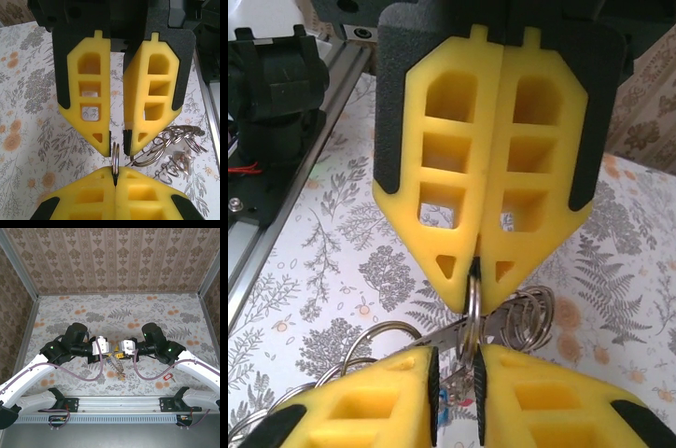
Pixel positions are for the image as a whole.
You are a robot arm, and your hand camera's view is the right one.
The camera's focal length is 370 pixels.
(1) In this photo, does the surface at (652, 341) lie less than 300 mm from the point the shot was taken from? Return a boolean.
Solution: false
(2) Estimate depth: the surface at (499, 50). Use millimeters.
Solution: ~77 mm
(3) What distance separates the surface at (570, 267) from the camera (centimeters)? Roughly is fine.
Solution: ~46 cm
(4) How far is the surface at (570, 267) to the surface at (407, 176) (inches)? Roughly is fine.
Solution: ~16 in
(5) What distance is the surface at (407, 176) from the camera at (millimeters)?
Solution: ~81 mm
